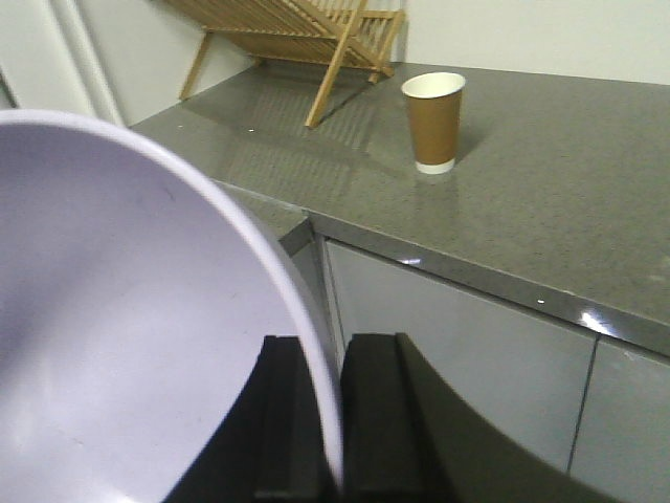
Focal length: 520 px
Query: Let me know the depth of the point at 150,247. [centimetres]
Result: 14.7 centimetres.
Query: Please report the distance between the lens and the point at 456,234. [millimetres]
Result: 673 millimetres.
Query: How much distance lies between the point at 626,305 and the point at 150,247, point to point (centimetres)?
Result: 52.5 centimetres.
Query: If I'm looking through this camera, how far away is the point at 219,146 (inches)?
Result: 40.5 inches.
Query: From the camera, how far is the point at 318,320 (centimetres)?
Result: 9.8 centimetres.
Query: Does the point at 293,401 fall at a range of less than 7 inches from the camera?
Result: Yes.
